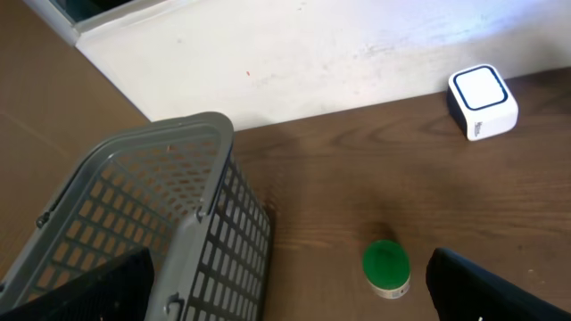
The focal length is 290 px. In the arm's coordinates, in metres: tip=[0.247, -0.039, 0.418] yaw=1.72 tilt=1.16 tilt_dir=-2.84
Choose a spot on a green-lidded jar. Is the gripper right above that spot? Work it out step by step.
Green-lidded jar: at (385, 258)
Spot straight below the gripper: below the picture
Offset right in the picture ≈ 0.037 m
Offset up in the picture ≈ 0.120 m
Picture right, in the arm's axes = (cos(yaw), sin(yaw)) = (cos(1.72), sin(1.72)) = (-0.149, 0.989)
Picture up, in the arm's axes = (-sin(yaw), cos(yaw)) = (-0.989, -0.149)
Move = offset right × picture right + offset up × picture up = 0.037 × (-0.149, 0.989) + 0.120 × (-0.989, -0.149) = (-0.124, 0.019) m
Goal = tip + move = (0.247, -0.039) + (-0.124, 0.019) = (0.123, -0.020) m
Length of the move = √((-0.124)² + 0.019²) = 0.125 m
Lined up (within 0.02 m)? 0.125 ≥ 0.02, so no
